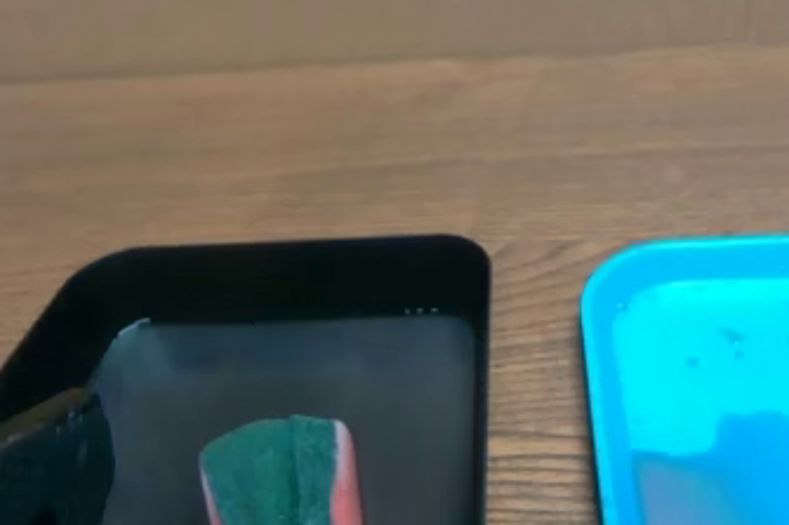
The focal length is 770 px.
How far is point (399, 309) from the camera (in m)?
0.355
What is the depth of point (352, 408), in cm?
30.9
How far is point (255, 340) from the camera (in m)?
0.347
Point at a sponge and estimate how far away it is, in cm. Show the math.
Pixel: (279, 464)
Edge pixels: (211, 520), (359, 494)
Apparent span = √((359 − 211)² + (520 − 494)²) = 150 px
True span ≈ 4.8 cm
Depth = focal length × true span / apparent span = 770 × 4.8 / 150 = 24.6 cm
